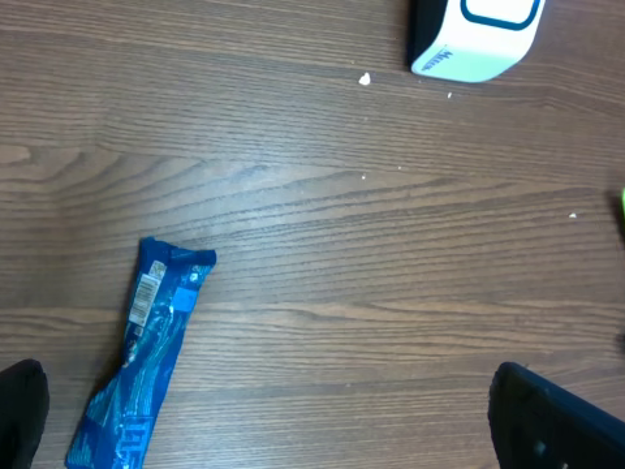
Must the end effector translate rightward to align with the blue packet at (110,444)? Reply YES or NO.
NO
vertical gripper-frame offset to the blue packet at (110,444) (cm)?
Looks like 20 cm down.
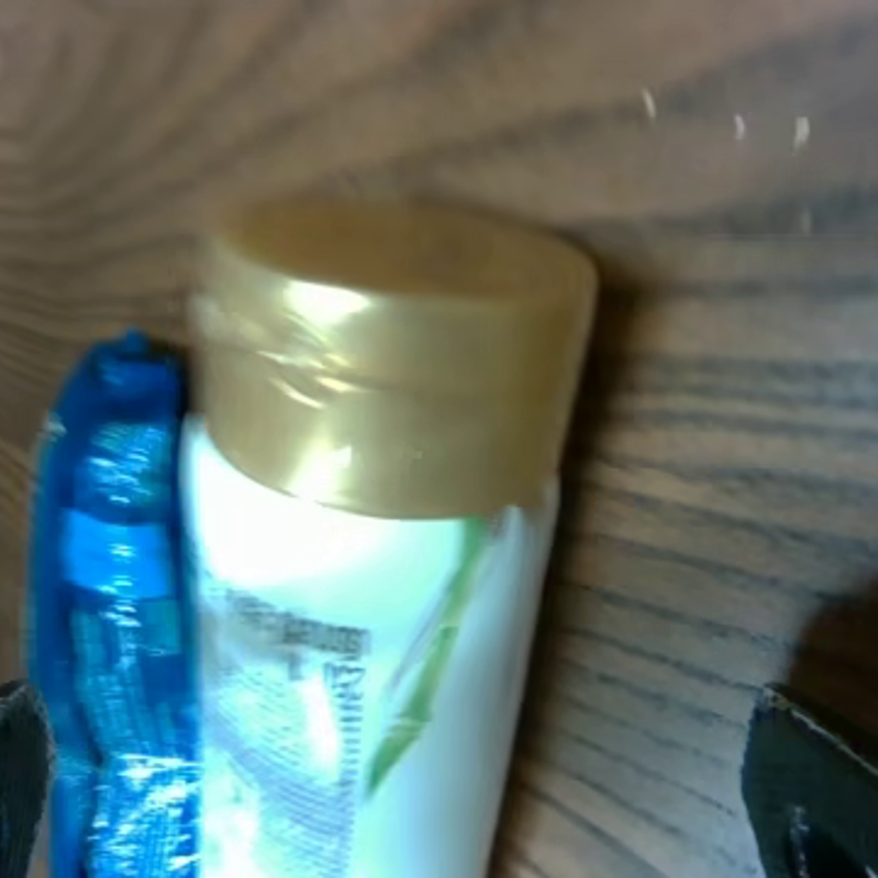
Must the end effector translate rightward to align with the shiny blue packet? Reply YES or NO.
NO
